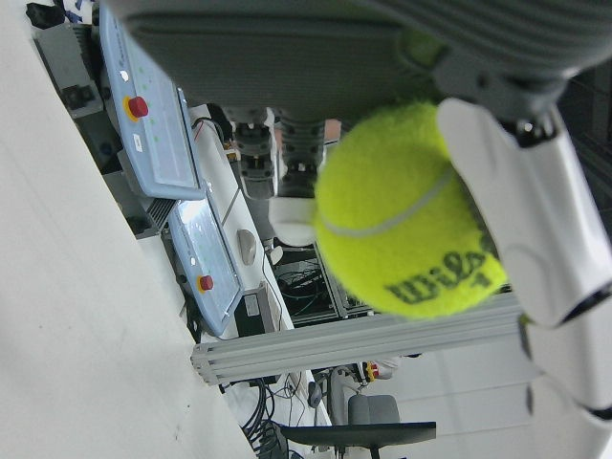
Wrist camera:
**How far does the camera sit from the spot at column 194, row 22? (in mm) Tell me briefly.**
It's 85 mm away.

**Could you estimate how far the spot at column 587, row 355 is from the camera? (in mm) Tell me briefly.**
Approximately 86 mm.

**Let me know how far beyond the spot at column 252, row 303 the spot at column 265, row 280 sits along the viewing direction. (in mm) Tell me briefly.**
Roughly 283 mm farther from the camera.

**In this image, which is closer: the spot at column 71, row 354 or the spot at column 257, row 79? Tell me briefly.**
The spot at column 257, row 79 is nearer.

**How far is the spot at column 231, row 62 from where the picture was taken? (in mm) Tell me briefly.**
That's 91 mm.

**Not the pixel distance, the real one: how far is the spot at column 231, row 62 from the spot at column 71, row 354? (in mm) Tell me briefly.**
About 450 mm, straight-line.

